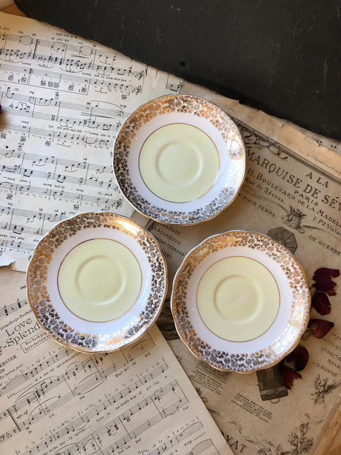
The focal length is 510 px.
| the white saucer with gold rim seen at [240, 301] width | 14 cm. |
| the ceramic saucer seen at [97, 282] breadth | 14 cm. |
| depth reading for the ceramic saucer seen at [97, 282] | 51 cm. |
